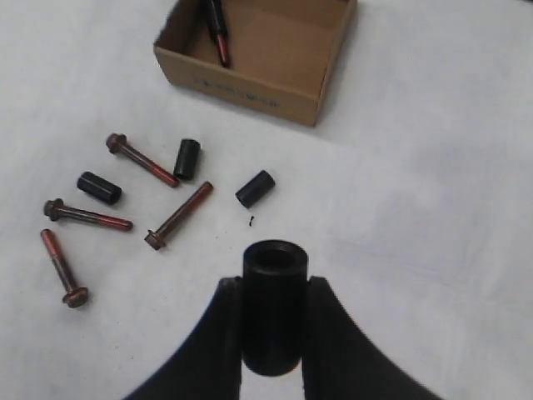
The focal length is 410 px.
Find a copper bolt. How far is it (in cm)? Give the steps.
Pixel: (117, 142)
Endpoints: (108, 138), (173, 175)
Size in the image = √((173 - 108)² + (175 - 138)²) = 75 px
Physical size ≈ 6.2 cm
Depth = focal length · physical size / size in the image = 410 · 6.2 / 75 = 33.9 cm
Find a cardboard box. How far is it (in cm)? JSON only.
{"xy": [286, 42], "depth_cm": 39.1}
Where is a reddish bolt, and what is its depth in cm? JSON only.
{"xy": [77, 296], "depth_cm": 32.1}
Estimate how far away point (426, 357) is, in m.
0.328
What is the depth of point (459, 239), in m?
0.351
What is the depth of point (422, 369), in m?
0.326
